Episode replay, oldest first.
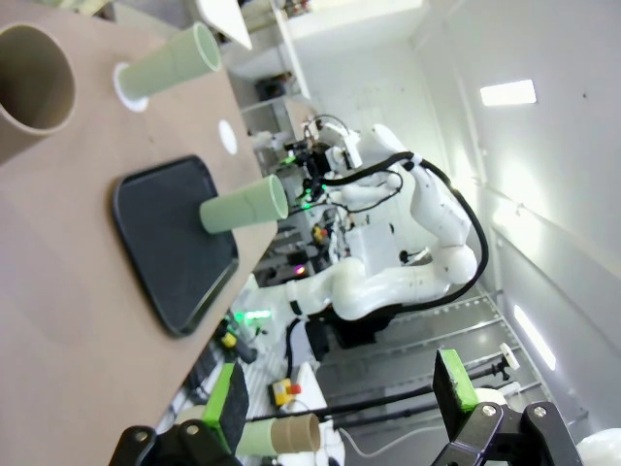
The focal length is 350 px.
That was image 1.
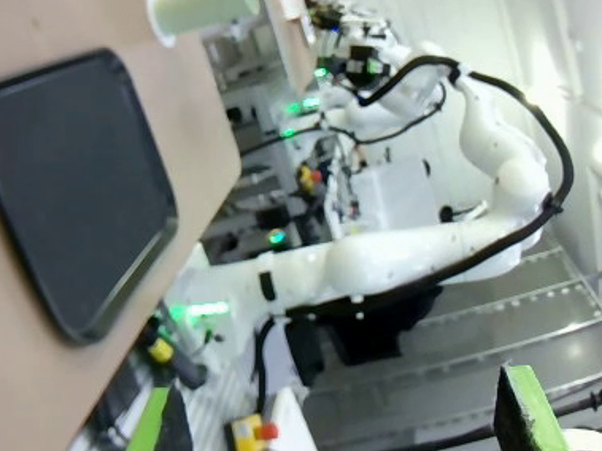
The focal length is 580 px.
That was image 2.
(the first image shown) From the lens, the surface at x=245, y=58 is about 3.69 m away.
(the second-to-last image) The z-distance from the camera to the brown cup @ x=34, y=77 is 0.19 m.
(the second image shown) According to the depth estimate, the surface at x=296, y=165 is 2.46 m from the camera.
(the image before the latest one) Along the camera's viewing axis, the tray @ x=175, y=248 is 0.57 m out.
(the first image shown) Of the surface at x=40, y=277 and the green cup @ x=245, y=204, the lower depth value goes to the surface at x=40, y=277.
